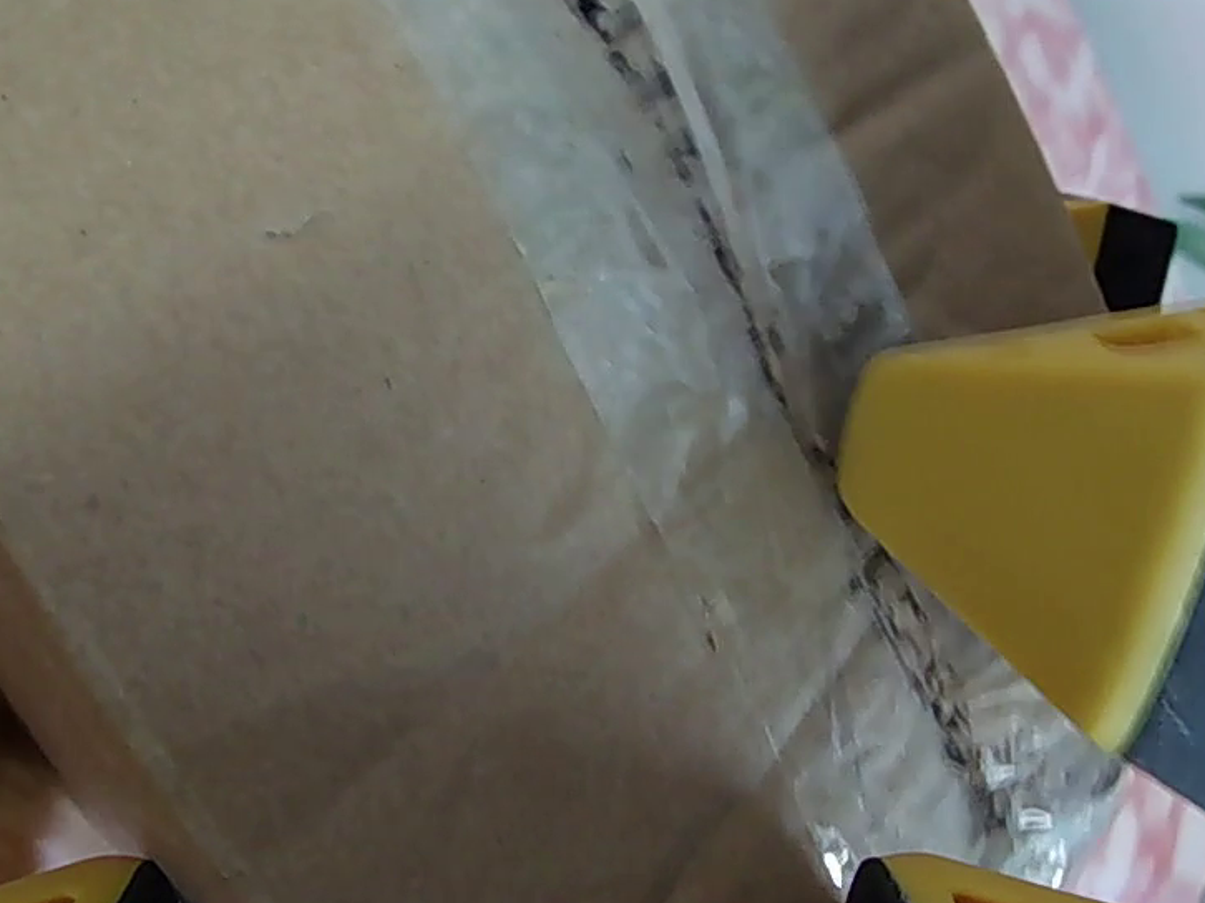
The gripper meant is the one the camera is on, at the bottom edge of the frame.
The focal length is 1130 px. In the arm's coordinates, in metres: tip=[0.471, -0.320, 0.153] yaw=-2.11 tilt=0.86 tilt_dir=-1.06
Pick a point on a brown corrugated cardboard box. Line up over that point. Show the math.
Brown corrugated cardboard box: at (329, 73)
Spot straight below the gripper: (451, 882)
Offset right in the picture: about -0.022 m
Offset up in the picture: about 0.060 m
Picture right, in the arm's axes = (cos(yaw), sin(yaw)) = (cos(-2.11), sin(-2.11)) = (-0.513, -0.858)
Picture up, in the arm's axes = (-sin(yaw), cos(yaw)) = (0.858, -0.513)
Move = offset right * picture right + offset up * picture up = -0.022 * (-0.513, -0.858) + 0.060 * (0.858, -0.513) = (0.063, -0.012) m
Goal = tip + move = (0.471, -0.320) + (0.063, -0.012) = (0.534, -0.332) m
Distance to move = sqrt(0.063^2 + (-0.012)^2) = 0.064 m
Lined up before the move (within 0.02 m)? 0.064 >= 0.02, so no
